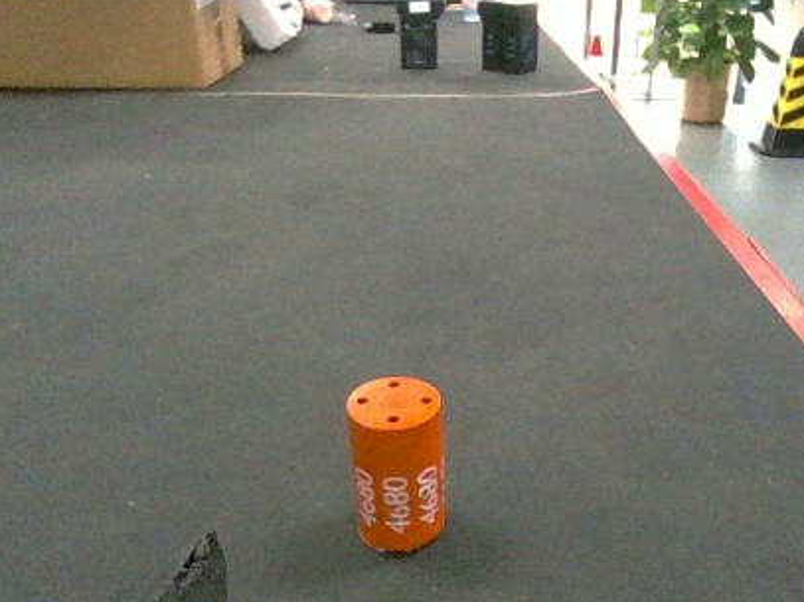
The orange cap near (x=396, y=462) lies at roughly 36.4 centimeters from the camera.
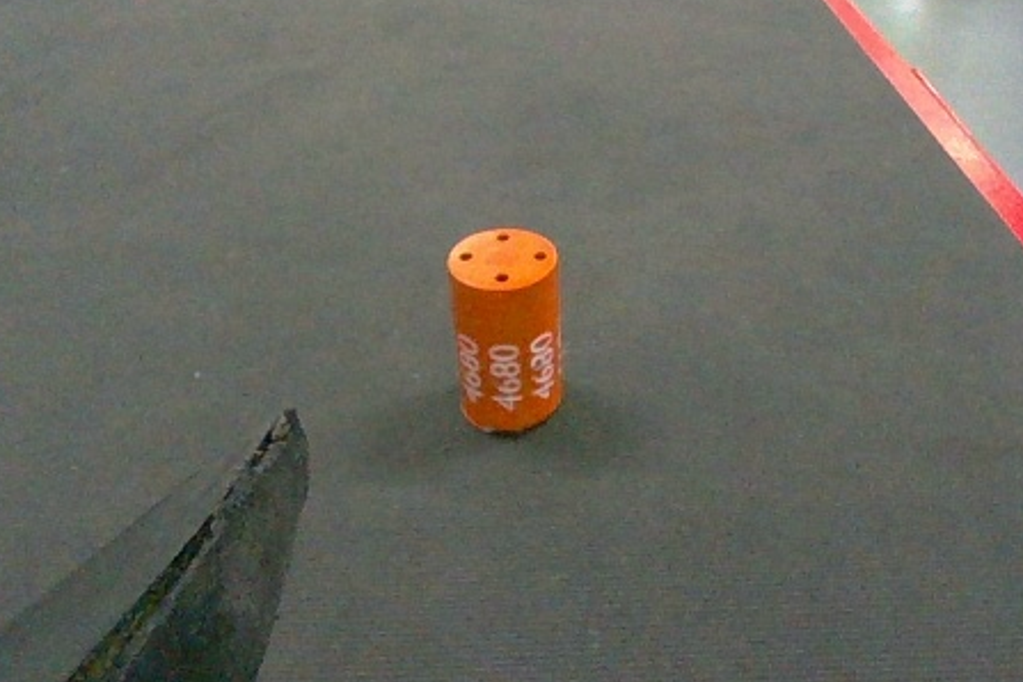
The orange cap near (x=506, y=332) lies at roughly 36.7 centimeters from the camera.
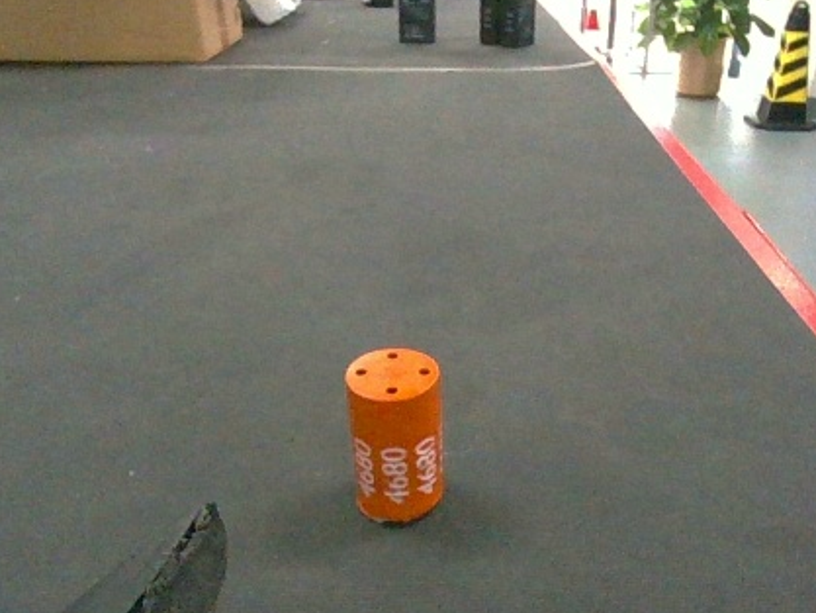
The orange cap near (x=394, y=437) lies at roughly 36.7 centimeters from the camera.
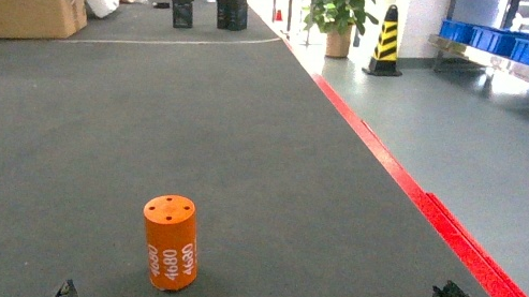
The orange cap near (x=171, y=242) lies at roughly 36.6 centimeters from the camera.
